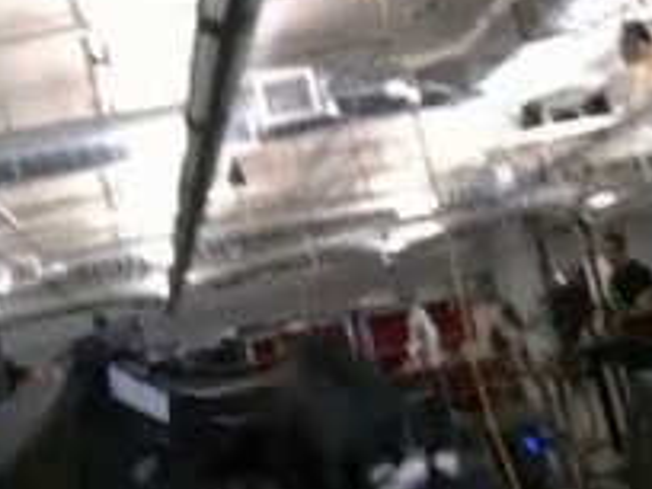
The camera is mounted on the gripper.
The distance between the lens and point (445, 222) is 4.77 m.
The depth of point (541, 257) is 4.74 m.
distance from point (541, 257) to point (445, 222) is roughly 0.46 m
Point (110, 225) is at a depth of 4.49 m.
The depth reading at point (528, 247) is 4.75 m.
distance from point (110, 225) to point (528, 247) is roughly 1.88 m
